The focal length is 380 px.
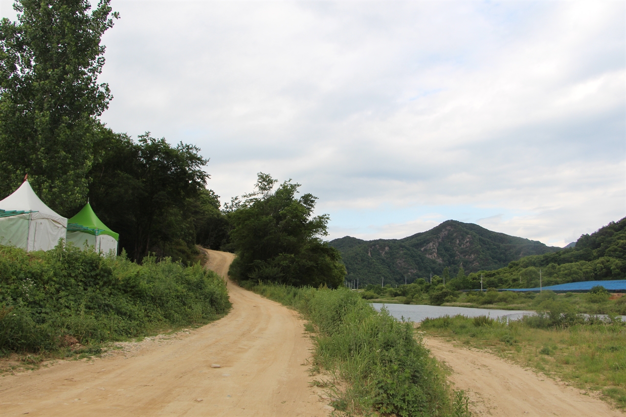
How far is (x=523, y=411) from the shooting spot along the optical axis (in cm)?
855

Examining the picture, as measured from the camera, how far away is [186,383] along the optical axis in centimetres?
618

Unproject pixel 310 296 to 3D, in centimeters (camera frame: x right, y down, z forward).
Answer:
(-15, 481, 2100)

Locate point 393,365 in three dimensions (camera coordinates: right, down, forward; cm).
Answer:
(140, 272, 662)

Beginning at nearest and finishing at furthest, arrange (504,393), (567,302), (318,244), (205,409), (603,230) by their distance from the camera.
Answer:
(205,409), (504,393), (567,302), (318,244), (603,230)

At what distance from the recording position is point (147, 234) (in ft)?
106

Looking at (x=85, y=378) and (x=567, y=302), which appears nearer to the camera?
(x=85, y=378)

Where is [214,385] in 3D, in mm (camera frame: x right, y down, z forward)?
(-1586, 2871, 6176)

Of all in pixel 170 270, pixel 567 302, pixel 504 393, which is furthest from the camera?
pixel 567 302

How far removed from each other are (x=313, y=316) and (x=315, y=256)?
25543mm

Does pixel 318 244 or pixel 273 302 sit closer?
pixel 273 302

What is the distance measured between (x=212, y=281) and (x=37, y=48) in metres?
14.0

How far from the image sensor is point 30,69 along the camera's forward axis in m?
18.5

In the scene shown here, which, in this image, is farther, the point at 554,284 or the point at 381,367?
the point at 554,284

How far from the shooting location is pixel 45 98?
60.0ft

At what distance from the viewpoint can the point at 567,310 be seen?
2064cm

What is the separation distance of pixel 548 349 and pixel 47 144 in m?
23.6

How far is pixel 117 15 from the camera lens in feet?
67.0

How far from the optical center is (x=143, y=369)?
689 centimetres

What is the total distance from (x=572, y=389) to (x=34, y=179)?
73.2 feet

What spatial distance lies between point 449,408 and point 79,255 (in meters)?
9.39

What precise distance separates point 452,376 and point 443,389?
4286 millimetres

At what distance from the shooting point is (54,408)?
4637 mm
